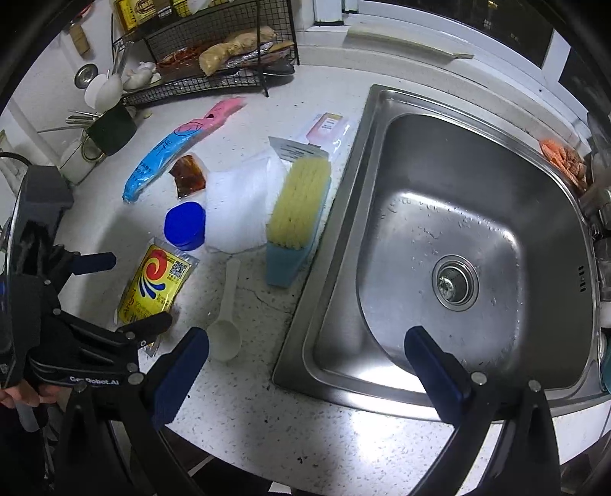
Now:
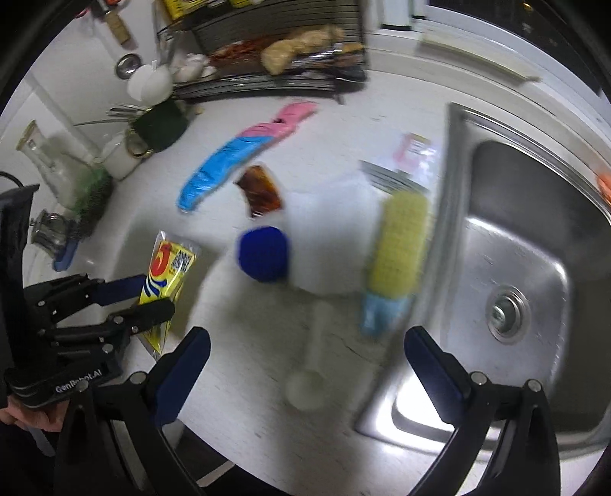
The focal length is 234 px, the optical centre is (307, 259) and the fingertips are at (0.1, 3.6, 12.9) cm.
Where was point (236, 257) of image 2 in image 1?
[163, 230]
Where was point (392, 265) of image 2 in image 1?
[288, 217]
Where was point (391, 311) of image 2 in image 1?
[292, 260]
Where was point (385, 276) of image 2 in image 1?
[281, 227]
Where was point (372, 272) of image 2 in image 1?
[272, 226]
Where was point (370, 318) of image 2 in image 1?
[274, 268]
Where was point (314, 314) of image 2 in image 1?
[226, 270]
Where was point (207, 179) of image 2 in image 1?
[147, 171]
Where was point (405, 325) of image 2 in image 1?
[309, 273]
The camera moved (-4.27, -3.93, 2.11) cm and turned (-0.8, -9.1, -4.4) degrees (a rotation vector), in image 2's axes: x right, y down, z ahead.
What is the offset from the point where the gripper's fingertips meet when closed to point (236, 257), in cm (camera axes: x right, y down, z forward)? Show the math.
Same point in image 1: (163, 230)
Lens distortion: too large to triangulate
Depth ≈ 21.1 cm
Right of the camera ≈ -6.6 cm
Down from the camera ≈ -0.2 cm
Offset = (right, down, depth) − fingertips = (-6.6, -0.2, 21.1) − (0.1, 3.6, 12.9) = (-6.7, -3.8, 8.2) cm
Between the fingers? no
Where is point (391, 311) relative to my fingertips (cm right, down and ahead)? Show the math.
Same point in image 1: (292, 260)
Lens distortion: too large to triangulate
Depth ≈ 16.0 cm
Right of the camera ≈ 6.1 cm
Down from the camera ≈ 3.8 cm
Offset = (right, down, depth) − fingertips = (6.1, 3.8, 16.0) − (0.1, 3.6, 12.9) = (6.0, 0.2, 3.1) cm
Between the fingers? no
